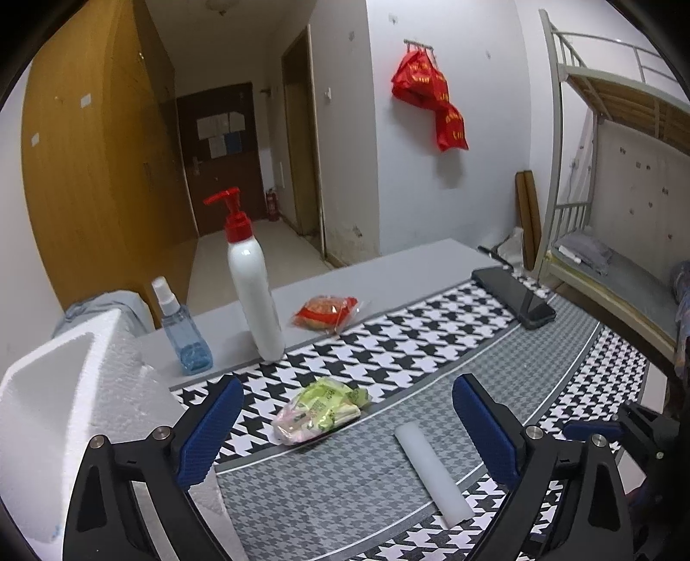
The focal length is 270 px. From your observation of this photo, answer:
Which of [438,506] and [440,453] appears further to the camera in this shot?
[440,453]

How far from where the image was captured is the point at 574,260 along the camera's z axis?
1.015 metres

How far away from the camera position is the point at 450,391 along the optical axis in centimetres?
25.4

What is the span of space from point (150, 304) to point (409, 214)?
1.496 m

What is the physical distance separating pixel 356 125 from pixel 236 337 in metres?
1.333

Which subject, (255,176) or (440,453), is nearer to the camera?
(440,453)

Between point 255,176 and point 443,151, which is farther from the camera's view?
point 255,176

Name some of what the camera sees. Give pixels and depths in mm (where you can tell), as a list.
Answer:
- pump bottle (250, 281): 250 mm
- foam box (64, 414)

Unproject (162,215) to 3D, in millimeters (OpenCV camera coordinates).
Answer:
(-1434, -660, 1623)

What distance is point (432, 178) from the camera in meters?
1.354

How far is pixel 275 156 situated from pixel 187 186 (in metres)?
1.268

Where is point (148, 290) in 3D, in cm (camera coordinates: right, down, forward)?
(-104.4, -4.9, 110.6)

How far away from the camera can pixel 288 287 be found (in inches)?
17.82

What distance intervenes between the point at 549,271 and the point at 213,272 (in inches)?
102.98

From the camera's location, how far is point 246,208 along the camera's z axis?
11.259ft

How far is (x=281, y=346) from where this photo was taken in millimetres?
305

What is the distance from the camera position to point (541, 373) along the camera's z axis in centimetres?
25.2

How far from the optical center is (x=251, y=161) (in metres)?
3.119
